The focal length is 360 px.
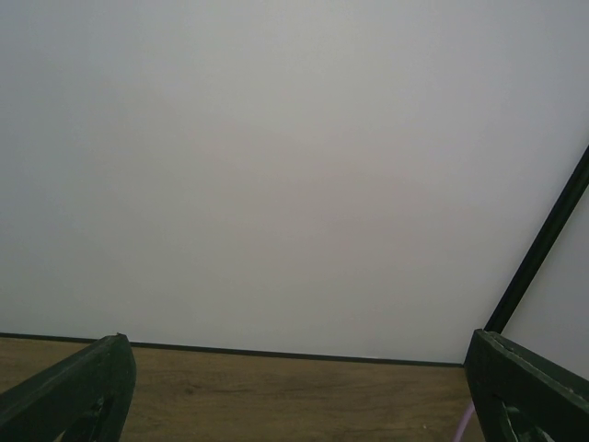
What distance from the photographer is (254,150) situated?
0.580 meters

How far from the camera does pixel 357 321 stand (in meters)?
0.793

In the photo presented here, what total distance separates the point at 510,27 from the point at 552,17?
0.094m

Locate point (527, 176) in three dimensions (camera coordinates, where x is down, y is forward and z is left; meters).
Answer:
(-0.106, 0.796, -0.512)

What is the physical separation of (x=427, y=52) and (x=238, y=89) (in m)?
0.332

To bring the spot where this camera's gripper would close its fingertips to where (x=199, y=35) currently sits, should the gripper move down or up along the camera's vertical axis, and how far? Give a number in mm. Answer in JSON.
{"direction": "up", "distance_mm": 294}

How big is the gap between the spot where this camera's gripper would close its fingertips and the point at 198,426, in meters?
0.496

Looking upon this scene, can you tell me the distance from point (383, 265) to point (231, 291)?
0.318 meters

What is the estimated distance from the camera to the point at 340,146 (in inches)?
24.67

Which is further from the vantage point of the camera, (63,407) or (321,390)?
(321,390)

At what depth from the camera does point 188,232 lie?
59.5cm

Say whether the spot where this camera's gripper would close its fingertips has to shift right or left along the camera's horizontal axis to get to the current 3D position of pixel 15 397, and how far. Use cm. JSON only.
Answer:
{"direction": "left", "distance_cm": 4.9}

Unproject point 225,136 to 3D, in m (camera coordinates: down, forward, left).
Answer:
(-0.135, 0.557, 0.112)

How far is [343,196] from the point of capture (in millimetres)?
667

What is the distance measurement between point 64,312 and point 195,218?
0.260m

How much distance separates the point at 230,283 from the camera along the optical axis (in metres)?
0.656

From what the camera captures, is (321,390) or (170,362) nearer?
(170,362)

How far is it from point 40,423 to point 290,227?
0.593 m

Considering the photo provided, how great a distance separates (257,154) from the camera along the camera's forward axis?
0.585 meters

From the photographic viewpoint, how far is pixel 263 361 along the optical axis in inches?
26.80

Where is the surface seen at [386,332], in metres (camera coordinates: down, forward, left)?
(0.253, 0.837, -0.207)

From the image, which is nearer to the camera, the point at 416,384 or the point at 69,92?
the point at 69,92

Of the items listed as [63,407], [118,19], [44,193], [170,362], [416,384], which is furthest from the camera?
[416,384]

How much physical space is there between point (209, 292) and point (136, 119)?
0.313 meters

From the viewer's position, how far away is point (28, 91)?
45.6cm

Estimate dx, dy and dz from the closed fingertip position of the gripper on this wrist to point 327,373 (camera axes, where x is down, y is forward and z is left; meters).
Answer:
(0.261, 0.617, -0.057)

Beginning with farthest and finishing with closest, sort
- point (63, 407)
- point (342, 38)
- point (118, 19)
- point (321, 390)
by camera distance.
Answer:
point (321, 390)
point (342, 38)
point (118, 19)
point (63, 407)
